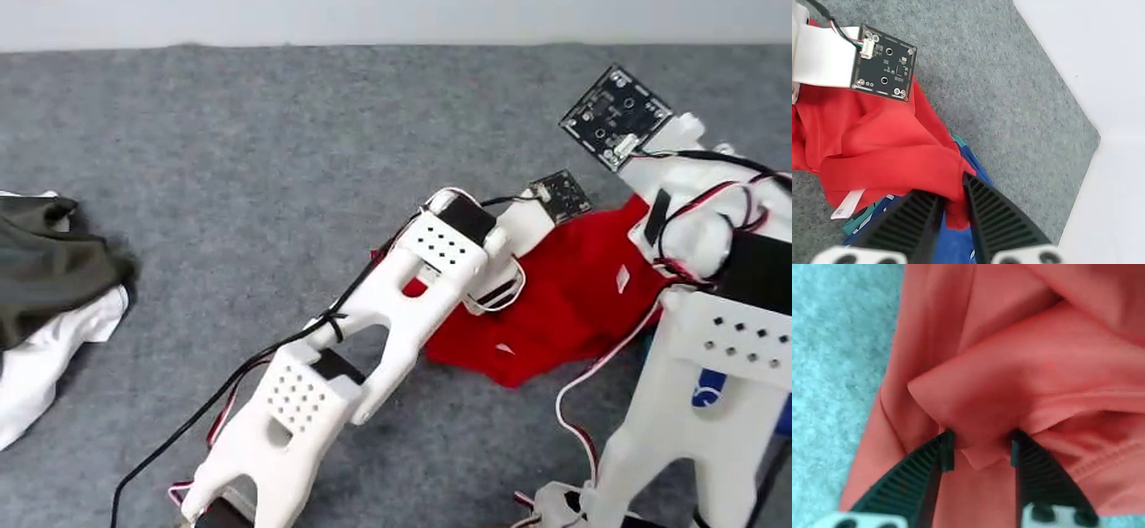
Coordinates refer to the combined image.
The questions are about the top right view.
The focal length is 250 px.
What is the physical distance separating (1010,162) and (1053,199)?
14.7 centimetres

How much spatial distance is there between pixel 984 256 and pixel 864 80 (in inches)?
4.63

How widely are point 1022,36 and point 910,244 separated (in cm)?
41.5

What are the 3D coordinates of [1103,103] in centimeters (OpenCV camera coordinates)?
(26.5, -5.9, 51.2)

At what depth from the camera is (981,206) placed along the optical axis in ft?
0.336

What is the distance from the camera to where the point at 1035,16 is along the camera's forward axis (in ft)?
1.371

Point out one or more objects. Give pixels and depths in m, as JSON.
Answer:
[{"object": "blue shirt", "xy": [954, 244], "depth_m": 0.309}]

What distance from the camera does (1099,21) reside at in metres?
0.372

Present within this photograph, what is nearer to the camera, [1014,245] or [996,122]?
[1014,245]

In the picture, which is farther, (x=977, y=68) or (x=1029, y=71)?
(x=1029, y=71)

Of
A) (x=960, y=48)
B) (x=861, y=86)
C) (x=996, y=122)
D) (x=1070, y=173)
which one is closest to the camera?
(x=861, y=86)

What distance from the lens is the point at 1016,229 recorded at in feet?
0.289

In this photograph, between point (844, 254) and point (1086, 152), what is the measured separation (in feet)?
1.889

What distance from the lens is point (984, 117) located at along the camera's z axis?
383 millimetres

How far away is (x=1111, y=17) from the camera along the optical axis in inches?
14.03

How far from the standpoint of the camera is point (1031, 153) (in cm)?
45.4

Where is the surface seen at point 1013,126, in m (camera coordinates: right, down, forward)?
(0.068, -0.009, 0.424)

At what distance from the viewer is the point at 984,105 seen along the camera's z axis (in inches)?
15.06
